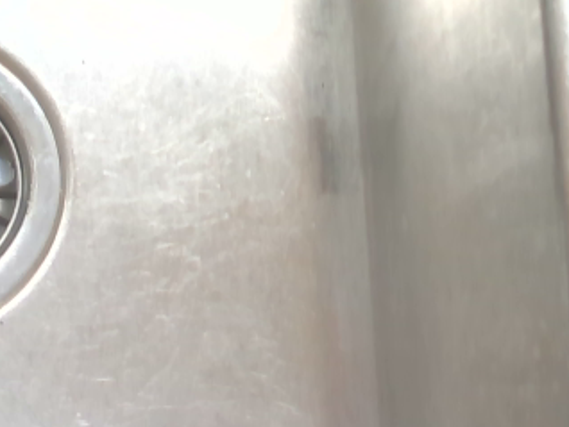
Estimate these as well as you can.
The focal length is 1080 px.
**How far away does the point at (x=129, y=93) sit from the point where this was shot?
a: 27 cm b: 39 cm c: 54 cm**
b

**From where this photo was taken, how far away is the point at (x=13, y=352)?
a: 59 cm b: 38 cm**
b

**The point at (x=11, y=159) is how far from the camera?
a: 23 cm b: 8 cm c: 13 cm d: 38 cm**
d

